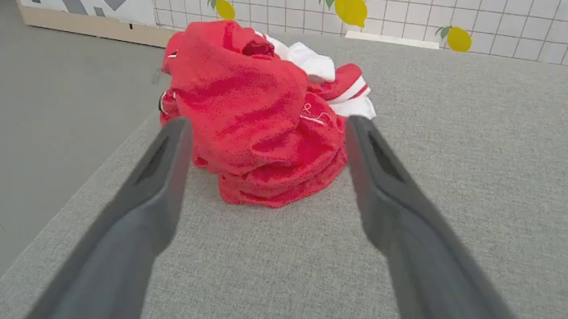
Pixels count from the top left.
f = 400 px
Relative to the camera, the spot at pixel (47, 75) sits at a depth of 44 inches.
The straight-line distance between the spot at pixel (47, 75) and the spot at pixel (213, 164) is 44 inches.
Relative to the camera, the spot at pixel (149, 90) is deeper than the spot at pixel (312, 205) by 31 inches.
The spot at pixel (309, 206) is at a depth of 11 inches.
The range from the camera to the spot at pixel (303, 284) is 10 inches.
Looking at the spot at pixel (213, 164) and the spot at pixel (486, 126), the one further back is the spot at pixel (486, 126).
